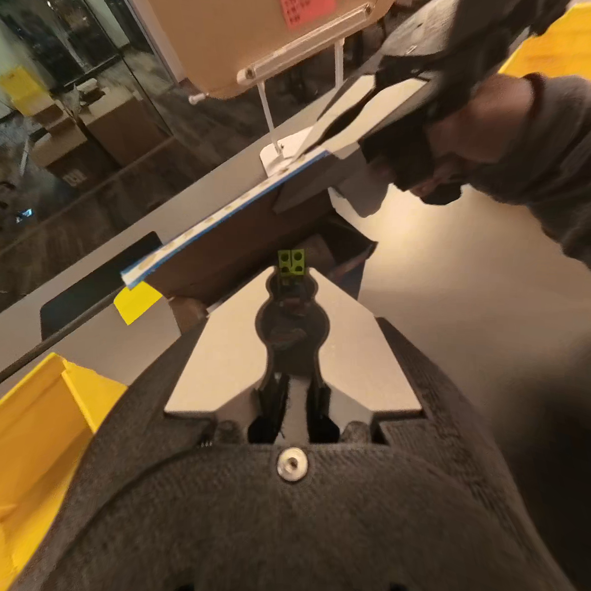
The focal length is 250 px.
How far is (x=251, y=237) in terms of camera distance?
0.171 m

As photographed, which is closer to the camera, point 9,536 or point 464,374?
point 464,374

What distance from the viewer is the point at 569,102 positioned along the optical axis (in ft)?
0.442

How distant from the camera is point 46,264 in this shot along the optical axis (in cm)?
183.6

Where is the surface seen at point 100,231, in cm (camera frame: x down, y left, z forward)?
(-47.6, 146.1, 185.8)

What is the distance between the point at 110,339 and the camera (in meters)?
0.389

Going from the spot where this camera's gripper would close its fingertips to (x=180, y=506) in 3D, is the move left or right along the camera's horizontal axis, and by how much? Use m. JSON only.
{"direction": "left", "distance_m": 0.021}

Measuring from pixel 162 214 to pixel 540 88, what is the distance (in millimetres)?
572

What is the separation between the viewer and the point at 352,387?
0.070 meters

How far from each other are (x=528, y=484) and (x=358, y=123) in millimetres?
300

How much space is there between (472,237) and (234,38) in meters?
0.409

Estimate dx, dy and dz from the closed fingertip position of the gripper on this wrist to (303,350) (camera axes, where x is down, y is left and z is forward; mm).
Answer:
(82, -10, 150)

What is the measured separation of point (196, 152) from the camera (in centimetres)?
207.2

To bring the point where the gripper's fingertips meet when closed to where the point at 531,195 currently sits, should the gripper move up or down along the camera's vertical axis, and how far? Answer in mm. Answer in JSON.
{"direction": "up", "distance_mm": 53}

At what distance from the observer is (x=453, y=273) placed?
304mm

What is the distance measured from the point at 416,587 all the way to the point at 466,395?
25.8 cm

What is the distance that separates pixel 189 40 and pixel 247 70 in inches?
3.00

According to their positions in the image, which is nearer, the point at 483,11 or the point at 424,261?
the point at 483,11

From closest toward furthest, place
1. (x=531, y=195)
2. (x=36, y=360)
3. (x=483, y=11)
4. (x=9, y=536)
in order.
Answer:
(x=483, y=11) < (x=531, y=195) < (x=9, y=536) < (x=36, y=360)

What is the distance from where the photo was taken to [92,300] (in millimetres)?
446

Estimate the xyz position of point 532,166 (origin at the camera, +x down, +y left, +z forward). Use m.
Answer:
(-0.080, -0.147, 0.154)

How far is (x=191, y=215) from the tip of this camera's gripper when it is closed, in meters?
0.432

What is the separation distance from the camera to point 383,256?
341mm

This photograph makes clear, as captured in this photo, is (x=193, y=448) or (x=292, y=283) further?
(x=292, y=283)

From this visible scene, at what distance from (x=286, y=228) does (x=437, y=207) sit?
0.289 m

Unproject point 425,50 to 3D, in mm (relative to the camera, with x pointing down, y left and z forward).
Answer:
(-128, -68, 130)

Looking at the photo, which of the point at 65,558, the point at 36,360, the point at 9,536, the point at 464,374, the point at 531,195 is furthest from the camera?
the point at 36,360
